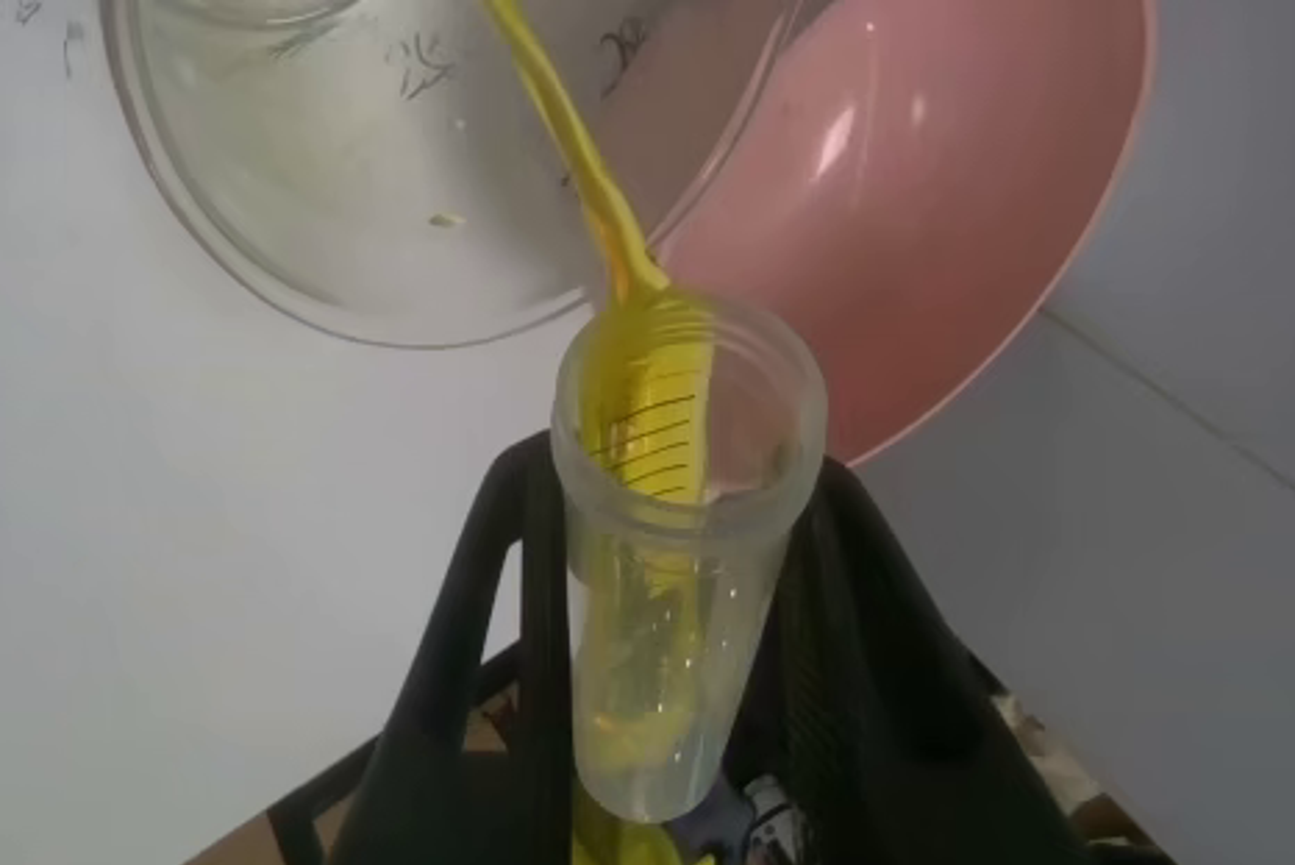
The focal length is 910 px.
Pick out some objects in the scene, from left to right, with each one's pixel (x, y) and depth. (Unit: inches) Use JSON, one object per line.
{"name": "clear glass bowl", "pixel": [373, 171], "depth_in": 8.4}
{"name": "pink bowl", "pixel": [907, 184], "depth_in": 10.5}

